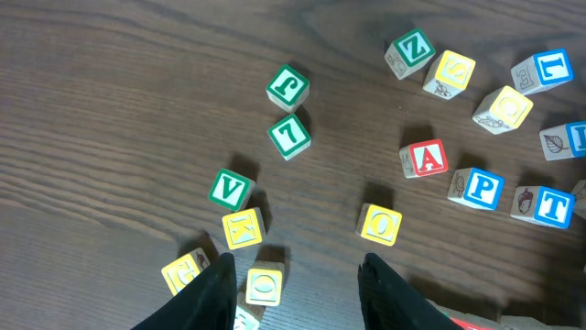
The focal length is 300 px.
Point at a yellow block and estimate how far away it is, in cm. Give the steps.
Pixel: (456, 65)
Edges: (440, 64), (470, 76)
Size in the image = √((470 - 440)² + (76 - 64)²) = 32 px
True size ≈ 2.9 cm
Depth = focal length × true size / size in the image = 300 × 2.9 / 32 = 27.2 cm
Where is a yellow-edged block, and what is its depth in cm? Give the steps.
Pixel: (244, 232)
Edges: (225, 233), (263, 223)
Size in the image = √((263 - 225)² + (233 - 223)²) = 39 px
True size ≈ 3.3 cm
Depth = focal length × true size / size in the image = 300 × 3.3 / 39 = 25.4 cm
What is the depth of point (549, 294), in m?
0.276
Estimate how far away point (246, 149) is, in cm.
29.8
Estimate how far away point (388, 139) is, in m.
0.295
